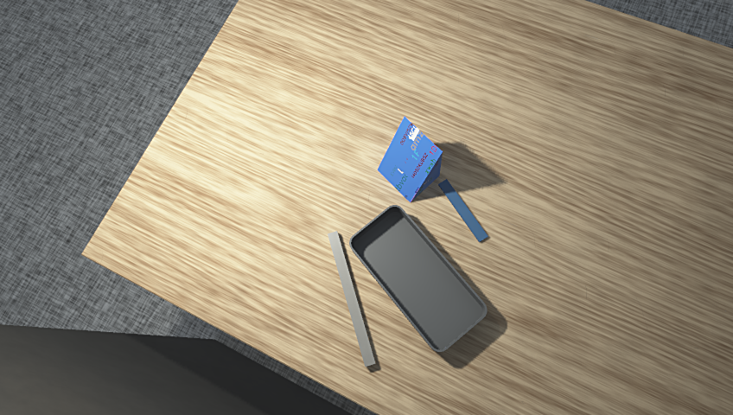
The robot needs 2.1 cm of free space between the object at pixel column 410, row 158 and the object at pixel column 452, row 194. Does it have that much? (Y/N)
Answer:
N.
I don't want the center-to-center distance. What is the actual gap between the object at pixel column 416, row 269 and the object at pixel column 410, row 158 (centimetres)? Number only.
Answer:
2.2
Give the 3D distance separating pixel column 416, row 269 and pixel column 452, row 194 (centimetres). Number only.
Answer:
13.8
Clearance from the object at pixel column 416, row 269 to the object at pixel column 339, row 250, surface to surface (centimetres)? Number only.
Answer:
1.4
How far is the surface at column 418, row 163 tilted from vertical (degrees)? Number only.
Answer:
32
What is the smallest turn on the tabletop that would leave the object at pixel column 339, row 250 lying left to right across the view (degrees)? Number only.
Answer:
73
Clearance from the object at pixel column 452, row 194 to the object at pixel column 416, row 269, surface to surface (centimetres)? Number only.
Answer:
6.3
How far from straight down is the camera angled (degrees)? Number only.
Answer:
17
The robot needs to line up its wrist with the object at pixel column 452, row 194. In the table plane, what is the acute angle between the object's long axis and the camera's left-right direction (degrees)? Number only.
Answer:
58
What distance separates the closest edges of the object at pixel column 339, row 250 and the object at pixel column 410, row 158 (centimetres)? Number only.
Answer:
12.2
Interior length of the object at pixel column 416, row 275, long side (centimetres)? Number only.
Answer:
21.9
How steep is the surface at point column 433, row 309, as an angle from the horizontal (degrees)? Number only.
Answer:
0
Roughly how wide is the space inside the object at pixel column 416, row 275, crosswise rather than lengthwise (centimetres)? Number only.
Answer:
9.9
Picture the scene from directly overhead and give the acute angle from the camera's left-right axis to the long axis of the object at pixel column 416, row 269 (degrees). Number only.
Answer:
51
